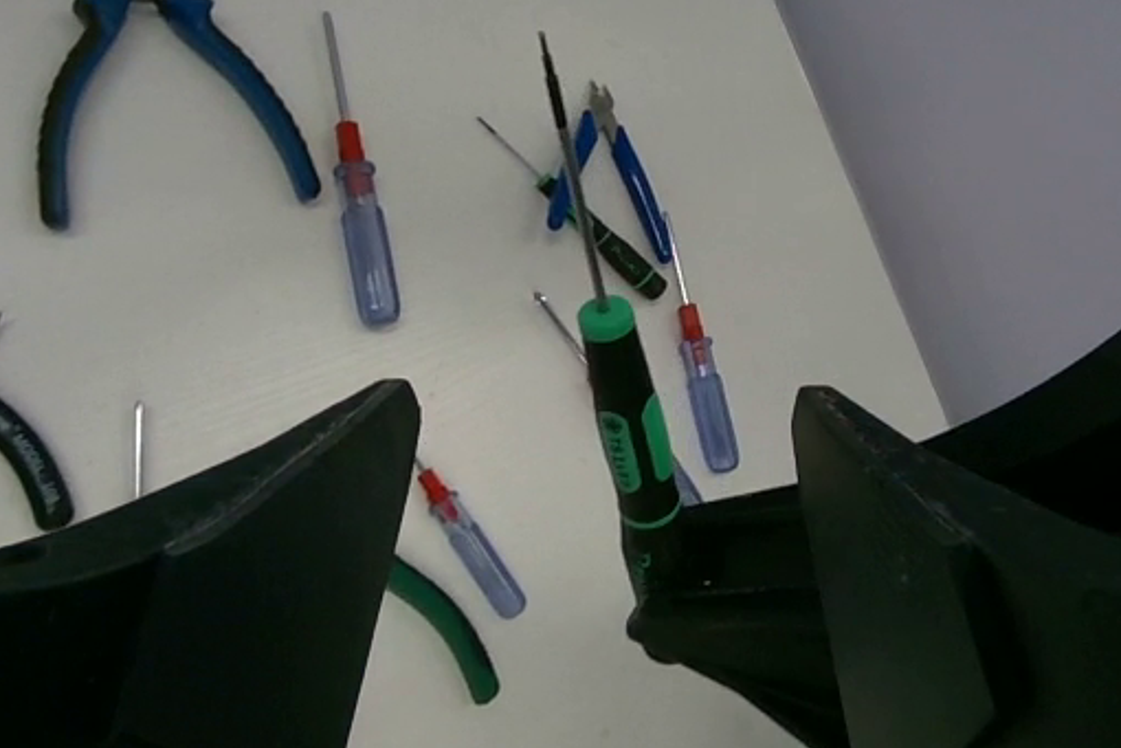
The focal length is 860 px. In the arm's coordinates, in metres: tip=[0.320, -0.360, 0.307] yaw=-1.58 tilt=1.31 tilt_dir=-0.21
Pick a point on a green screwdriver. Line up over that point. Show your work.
Green screwdriver: at (634, 434)
Spot straight below the gripper: (606, 401)
Error right in the image ≈ 0.009 m
Error up in the image ≈ -0.003 m
Image right, in the arm's axes = (cos(yaw), sin(yaw)) = (cos(-1.58), sin(-1.58)) = (-0.009, -1.000)
Image up, in the arm's axes = (-sin(yaw), cos(yaw)) = (1.000, -0.009)
Move = error right · image right + error up · image up = 0.009 · (-0.009, -1.000) + (-0.003) · (1.000, -0.009) = (-0.003, -0.009) m
Target = tip + move = (0.320, -0.360) + (-0.003, -0.009) = (0.317, -0.369) m
Distance to move = √((-0.003)² + (-0.009)²) = 0.009 m
Already lined up (within 0.02 m)? 0.009 < 0.02, so yes
